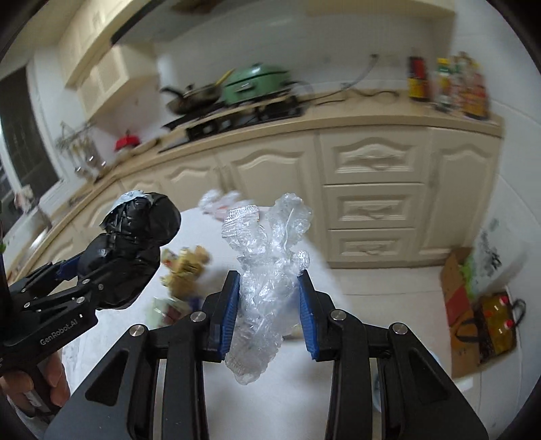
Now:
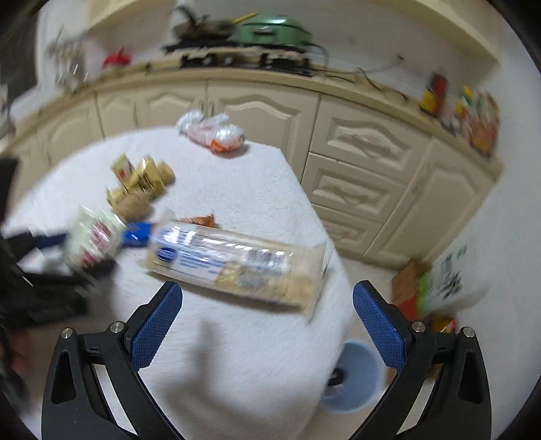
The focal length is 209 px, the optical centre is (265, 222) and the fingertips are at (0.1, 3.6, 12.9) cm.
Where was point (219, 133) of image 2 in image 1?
[234, 212]
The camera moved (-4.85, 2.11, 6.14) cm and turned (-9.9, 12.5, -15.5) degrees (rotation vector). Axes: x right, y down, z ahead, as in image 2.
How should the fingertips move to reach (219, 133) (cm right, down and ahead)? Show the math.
Same point in image 1: (234, 212)
Lens distortion: too large to triangulate
Depth ≈ 27.0 cm
Right of the camera ≈ -6.5 cm
Down from the camera ≈ -12.4 cm
Offset = (right, down, depth) − fingertips = (-6.5, -12.4, 27.0) − (0.1, 3.6, 12.9) = (-6.6, -16.0, 14.1) cm
Between the fingers? no
